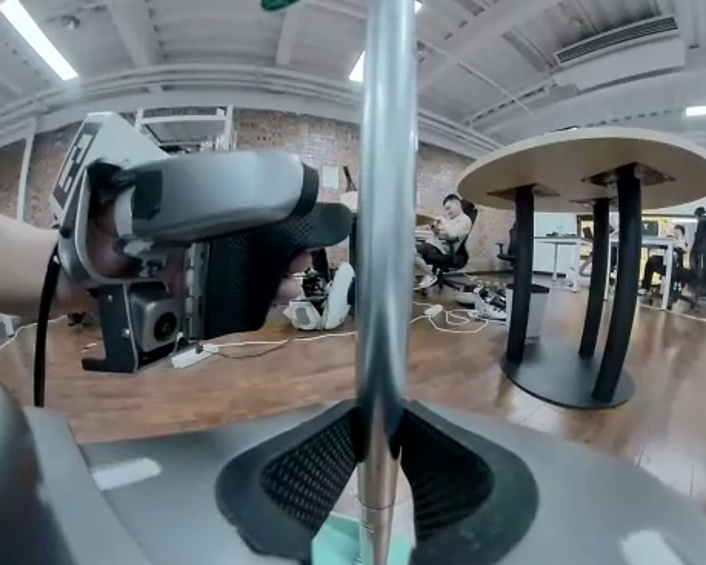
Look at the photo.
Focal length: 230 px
Who's farther from the camera here, the surface at 479,311 or the surface at 326,163?
Answer: the surface at 326,163
How far from the surface at 245,387 is the surface at 326,163? Measure in m.
Answer: approximately 2.93 meters
From the camera, how far is the surface at 448,328? Measure in m.
Answer: approximately 1.31 meters
ok so the surface at 245,387 and the surface at 488,407, which one is further away from the camera in this shot
Answer: the surface at 245,387
How far away does the surface at 309,187 sit from the point where this was shot? Measure in m.
Answer: approximately 0.08 meters
How far is the surface at 309,187 to the surface at 448,328? Measure in m.
Answer: approximately 1.40 meters
